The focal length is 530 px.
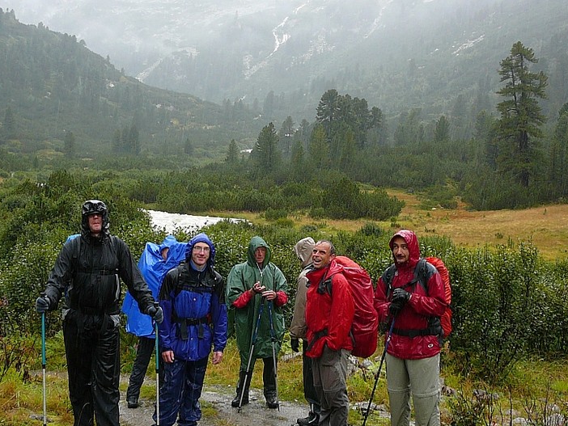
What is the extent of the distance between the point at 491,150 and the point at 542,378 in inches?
2672

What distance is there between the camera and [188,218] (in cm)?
3843

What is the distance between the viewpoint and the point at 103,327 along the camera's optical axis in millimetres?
4649

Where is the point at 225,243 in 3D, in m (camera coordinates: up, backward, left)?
(-0.81, -14.00, 1.54)

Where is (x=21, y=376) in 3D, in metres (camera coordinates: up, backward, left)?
(-2.21, -7.22, 3.54)

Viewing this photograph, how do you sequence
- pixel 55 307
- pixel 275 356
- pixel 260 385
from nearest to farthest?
1. pixel 55 307
2. pixel 275 356
3. pixel 260 385

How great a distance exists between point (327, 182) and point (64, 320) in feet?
178

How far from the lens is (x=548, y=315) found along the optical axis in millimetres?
11955

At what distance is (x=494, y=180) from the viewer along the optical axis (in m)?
56.1

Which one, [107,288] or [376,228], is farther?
[376,228]

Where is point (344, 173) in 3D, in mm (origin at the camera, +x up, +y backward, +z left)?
(4895, -65226, -7478)

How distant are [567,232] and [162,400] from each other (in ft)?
114

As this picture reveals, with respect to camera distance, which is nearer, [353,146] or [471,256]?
[471,256]

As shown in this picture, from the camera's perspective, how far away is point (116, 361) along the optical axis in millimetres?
4812

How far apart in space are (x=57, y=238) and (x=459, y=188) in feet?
178

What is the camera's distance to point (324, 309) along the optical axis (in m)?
5.68

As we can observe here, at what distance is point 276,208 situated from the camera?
1825 inches

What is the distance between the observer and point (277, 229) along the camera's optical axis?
93.0ft

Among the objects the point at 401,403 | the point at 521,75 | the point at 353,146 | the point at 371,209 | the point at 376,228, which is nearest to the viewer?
the point at 401,403

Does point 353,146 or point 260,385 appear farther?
point 353,146

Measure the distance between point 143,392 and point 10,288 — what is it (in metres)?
5.76

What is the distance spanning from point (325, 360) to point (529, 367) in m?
7.41

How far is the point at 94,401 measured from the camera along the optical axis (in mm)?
4797
